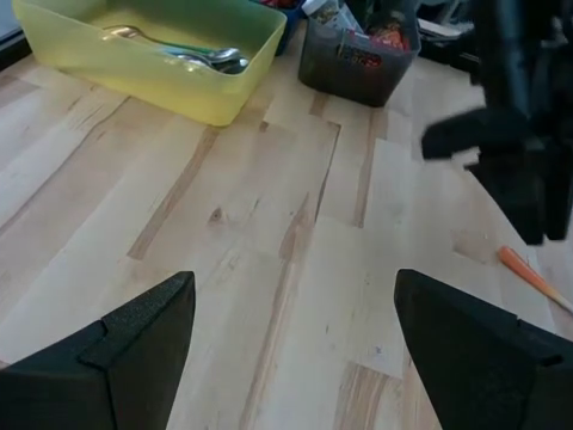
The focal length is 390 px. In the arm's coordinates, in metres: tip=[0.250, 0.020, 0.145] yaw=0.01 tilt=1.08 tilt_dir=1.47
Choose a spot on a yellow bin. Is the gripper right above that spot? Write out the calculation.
Yellow bin: at (122, 63)
Spot straight below the gripper: (228, 426)
Gap right in the picture ≈ -0.131 m
Gap up in the picture ≈ 0.315 m
Picture right, in the arm's axes = (cos(yaw), sin(yaw)) = (cos(0.01), sin(0.01)) = (1.000, 0.010)
Picture up, in the arm's axes = (-sin(yaw), cos(yaw)) = (-0.010, 1.000)
Move = gap right · picture right + gap up · picture up = -0.131 · (1.000, 0.010) + 0.315 · (-0.010, 1.000) = (-0.134, 0.314) m
Target = tip + move = (0.250, 0.020) + (-0.134, 0.314) = (0.116, 0.334) m
Distance to move = √((-0.134)² + 0.314²) = 0.341 m
Lined up (within 0.02 m)? 0.341 ≥ 0.02, so no
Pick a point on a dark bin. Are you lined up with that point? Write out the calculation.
Dark bin: at (352, 67)
Spot straight below the gripper: (228, 426)
Gap right in the picture ≈ 0.125 m
Gap up in the picture ≈ 0.391 m
Picture right, in the arm's axes = (cos(yaw), sin(yaw)) = (cos(0.01), sin(0.01)) = (1.000, 0.010)
Picture up, in the arm's axes = (-sin(yaw), cos(yaw)) = (-0.010, 1.000)
Move = gap right · picture right + gap up · picture up = 0.125 · (1.000, 0.010) + 0.391 · (-0.010, 1.000) = (0.121, 0.392) m
Target = tip + move = (0.250, 0.020) + (0.121, 0.392) = (0.371, 0.412) m
Distance to move = √(0.121² + 0.392²) = 0.410 m
Lined up (within 0.02 m)? 0.410 ≥ 0.02, so no
